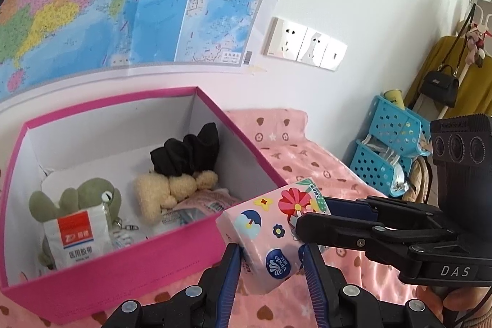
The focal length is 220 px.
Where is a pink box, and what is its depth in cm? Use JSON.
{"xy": [111, 281], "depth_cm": 13.3}
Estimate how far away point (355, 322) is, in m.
0.062
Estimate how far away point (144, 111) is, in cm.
28.4
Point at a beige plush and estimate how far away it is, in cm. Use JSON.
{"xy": [165, 191], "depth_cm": 24.6}
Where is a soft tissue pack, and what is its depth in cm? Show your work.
Position in the image: (269, 227)
Edge pixels: (261, 195), (299, 271)
Apparent size = √((299 − 261)² + (271 − 195)²) = 85 px
Actual size ≈ 5.0 cm
Distance = focal length × actual size ÷ apparent size = 220 × 5.0 ÷ 85 = 12.9 cm
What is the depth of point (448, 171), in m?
0.132
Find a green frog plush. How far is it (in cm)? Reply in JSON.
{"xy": [93, 195], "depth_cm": 17.9}
